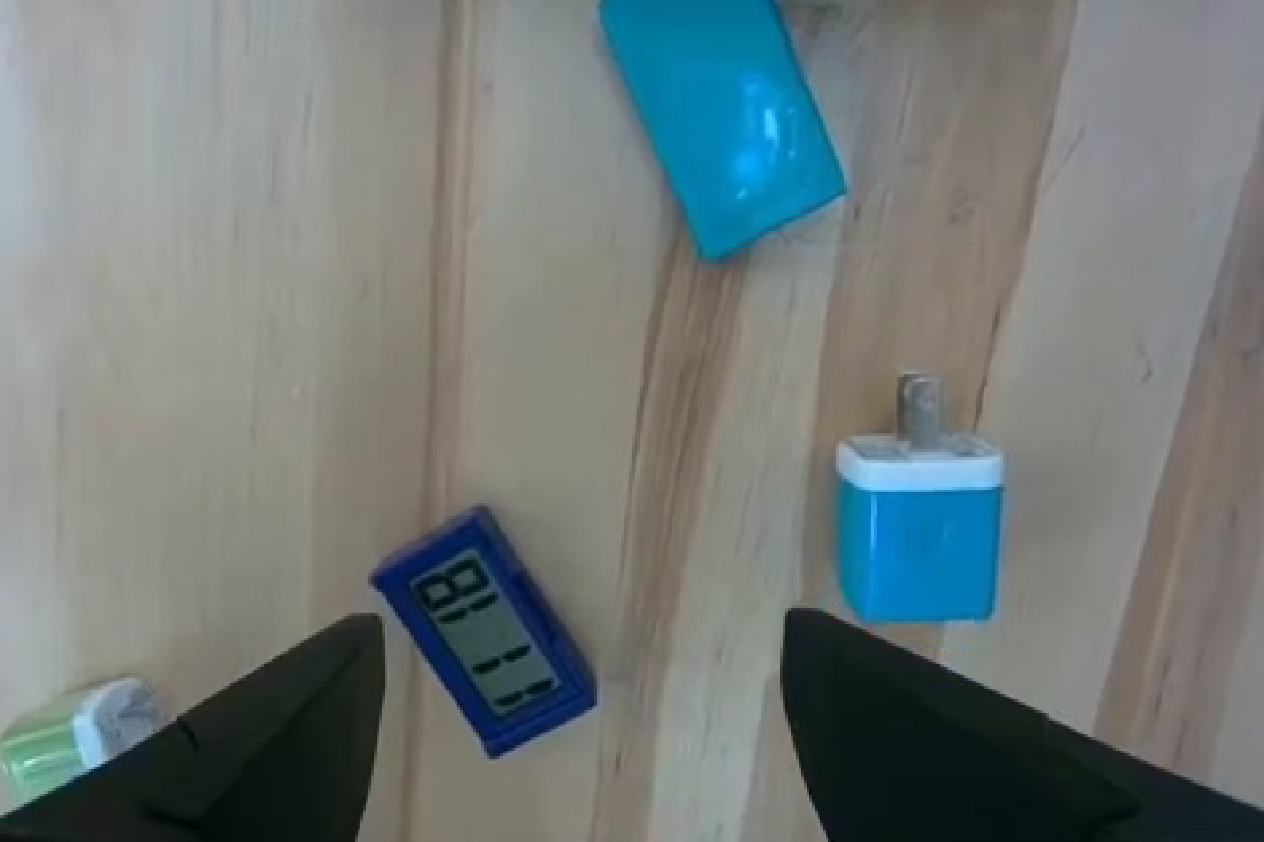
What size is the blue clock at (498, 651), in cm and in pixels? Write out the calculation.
Physical span: about 6.3 cm
Edges: (422, 535), (551, 731)
Apparent span = sqrt((551 - 422)^2 + (731 - 535)^2) = 235 px
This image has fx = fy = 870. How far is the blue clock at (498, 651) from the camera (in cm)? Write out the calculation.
Distance = focal length * physical span / apparent span = 870 * 6.3 / 235 = 23.3 cm
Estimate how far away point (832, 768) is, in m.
0.092
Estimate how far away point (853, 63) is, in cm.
20.0
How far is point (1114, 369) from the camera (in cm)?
20.9
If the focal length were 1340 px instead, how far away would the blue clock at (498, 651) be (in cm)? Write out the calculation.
Distance = focal length * physical span / apparent span = 1340 * 6.3 / 235 = 35.9 cm
